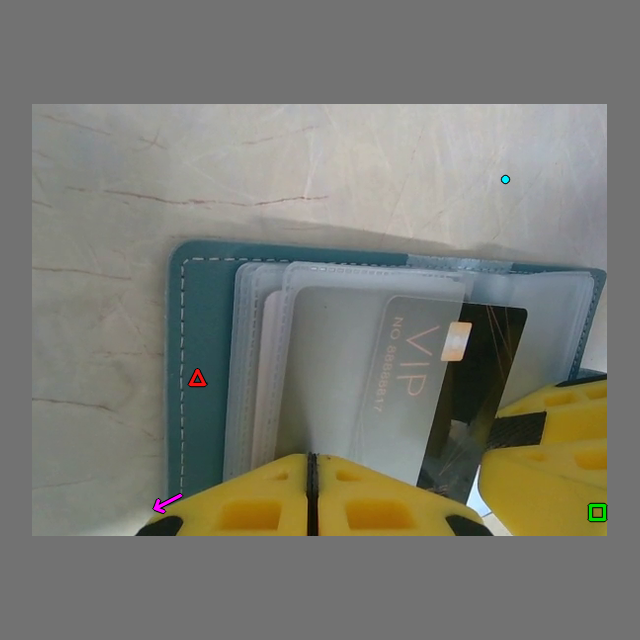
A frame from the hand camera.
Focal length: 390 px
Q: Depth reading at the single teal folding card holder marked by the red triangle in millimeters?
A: ~82 mm
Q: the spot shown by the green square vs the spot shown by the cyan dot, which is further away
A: the spot shown by the cyan dot
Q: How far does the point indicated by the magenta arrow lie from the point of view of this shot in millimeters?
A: ~88 mm
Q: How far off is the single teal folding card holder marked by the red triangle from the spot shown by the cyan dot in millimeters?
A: ~102 mm
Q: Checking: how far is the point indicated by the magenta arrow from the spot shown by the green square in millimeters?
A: ~100 mm
